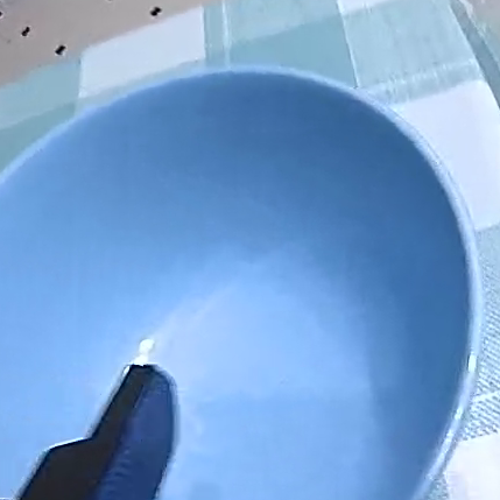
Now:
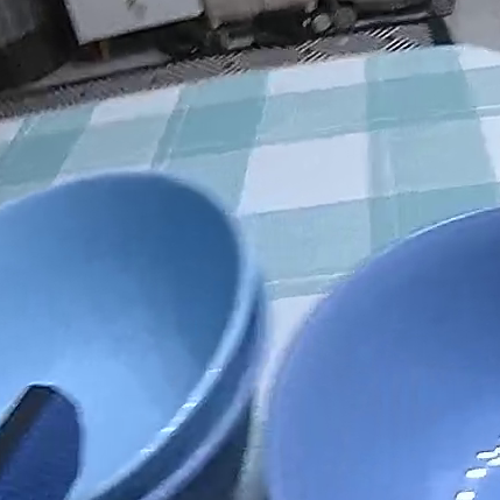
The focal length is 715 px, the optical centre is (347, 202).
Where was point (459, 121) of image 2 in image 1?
hidden
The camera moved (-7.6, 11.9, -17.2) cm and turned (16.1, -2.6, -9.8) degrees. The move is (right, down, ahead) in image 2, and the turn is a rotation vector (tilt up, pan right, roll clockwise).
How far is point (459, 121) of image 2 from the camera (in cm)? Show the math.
Match in image 1: hidden, so can't triangulate
Estimated depth ≈ 51.8 cm
